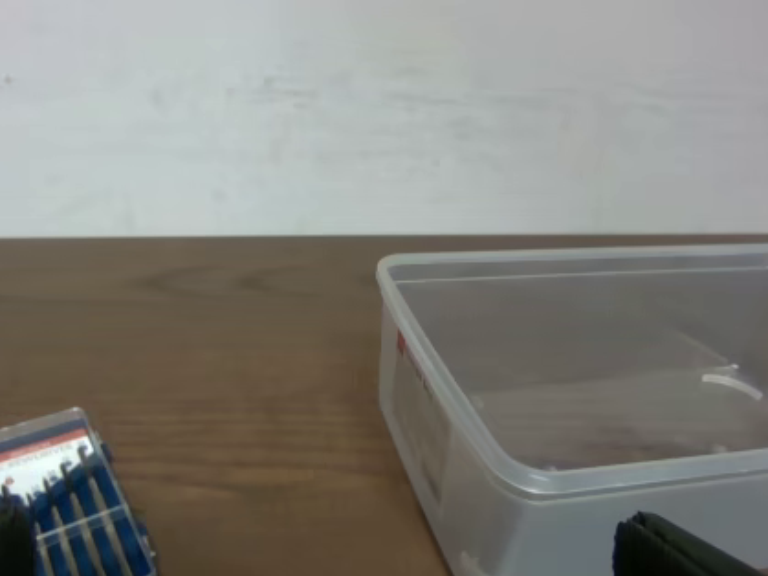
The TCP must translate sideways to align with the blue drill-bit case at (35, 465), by 0.157 m to the left.
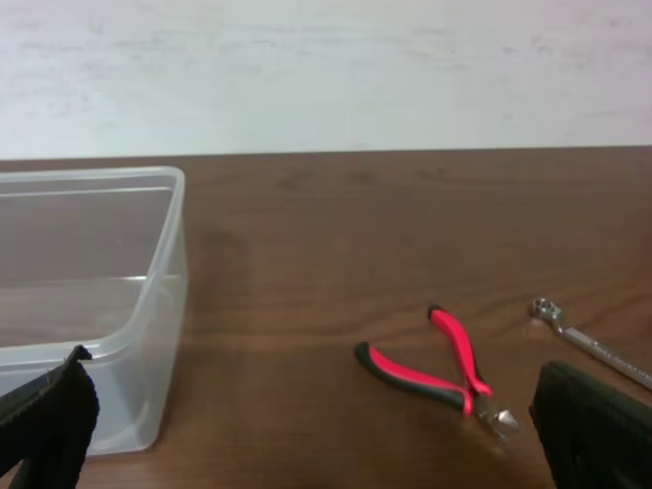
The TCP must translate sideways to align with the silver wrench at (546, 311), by 0.178 m to the right.
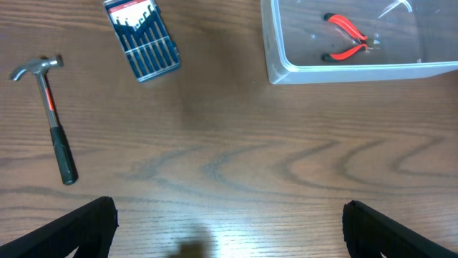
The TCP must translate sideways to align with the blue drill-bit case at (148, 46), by 0.122 m to the left.
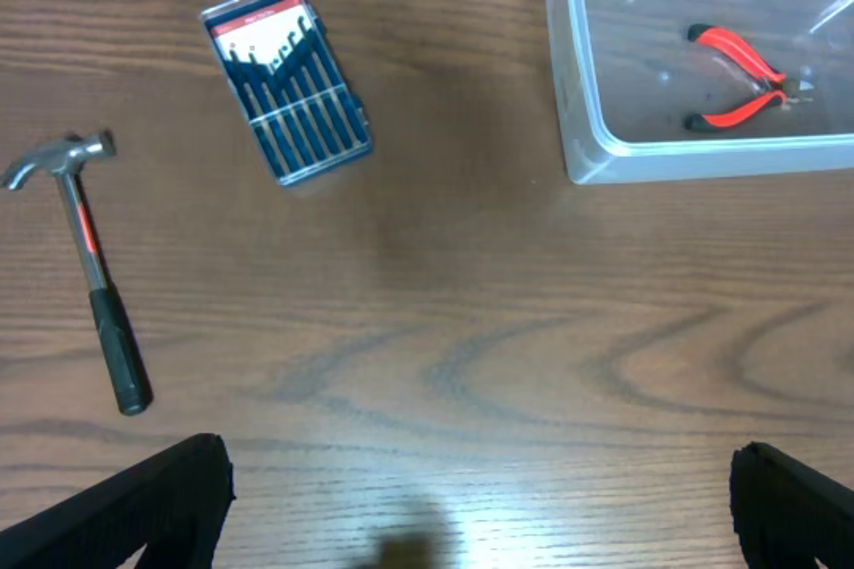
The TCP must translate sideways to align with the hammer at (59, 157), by 0.275 m to the left.
